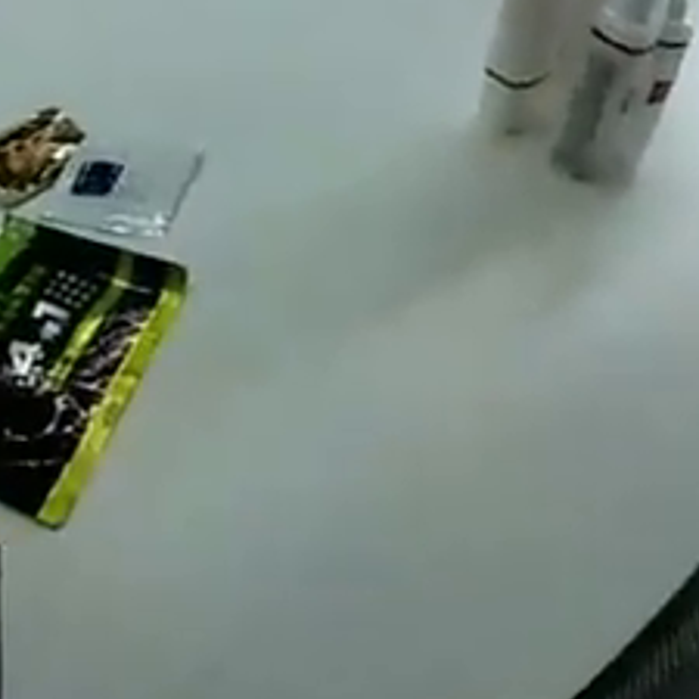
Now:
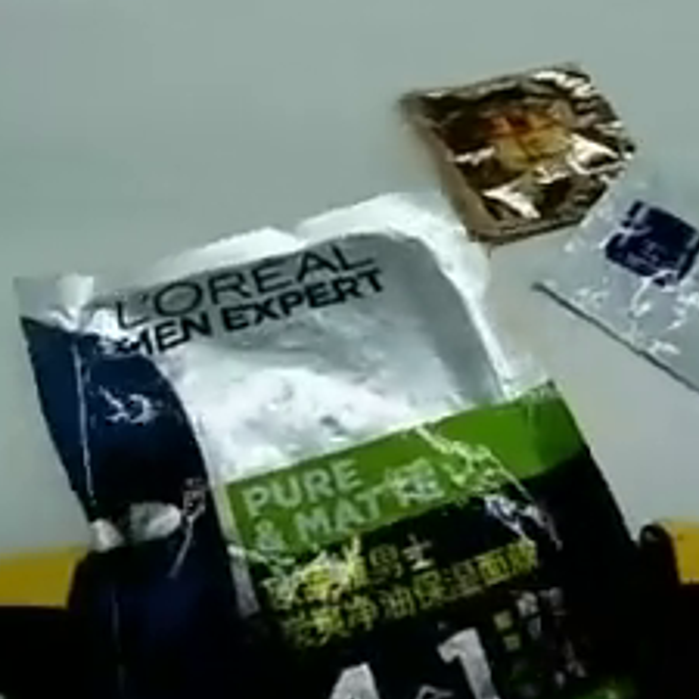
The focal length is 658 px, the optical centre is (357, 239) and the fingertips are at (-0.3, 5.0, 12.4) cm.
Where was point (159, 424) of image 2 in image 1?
out of view
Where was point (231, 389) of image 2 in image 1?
out of view
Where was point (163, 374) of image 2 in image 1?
out of view
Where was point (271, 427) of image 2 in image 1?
out of view
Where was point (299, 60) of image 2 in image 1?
out of view
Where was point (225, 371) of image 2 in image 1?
out of view
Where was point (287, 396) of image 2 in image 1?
out of view
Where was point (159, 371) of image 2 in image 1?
out of view
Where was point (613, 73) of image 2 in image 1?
[76, 101]
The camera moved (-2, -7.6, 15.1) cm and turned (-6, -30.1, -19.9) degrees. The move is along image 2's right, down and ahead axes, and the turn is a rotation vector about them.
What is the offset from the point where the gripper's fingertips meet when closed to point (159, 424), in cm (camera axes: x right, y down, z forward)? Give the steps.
Same point in image 1: out of view, so can't triangulate
Depth by eye ≈ 13.4 cm
Right of the camera ≈ -4.3 cm
Down from the camera ≈ 4.0 cm
Offset = (right, down, depth) - fingertips = (-4.3, 4.0, 13.4) - (-0.3, 5.0, 12.4) = (-4.0, -1.0, 1.0) cm
Is that point where the fingertips would close? maybe
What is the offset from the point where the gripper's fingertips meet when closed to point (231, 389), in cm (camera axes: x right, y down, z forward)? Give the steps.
Same point in image 1: out of view, so can't triangulate
Depth by eye ≈ 13.7 cm
Right of the camera = (x - centre x) × depth / focal length = (231 - 357) × 13.7 / 658 = -2.6 cm
Down from the camera = (y - centre y) × depth / focal length = (389 - 239) × 13.7 / 658 = 3.1 cm
Offset = (right, down, depth) - fingertips = (-2.6, 3.1, 13.7) - (-0.3, 5.0, 12.4) = (-2.3, -1.9, 1.3) cm
Is that point where the fingertips would close? no
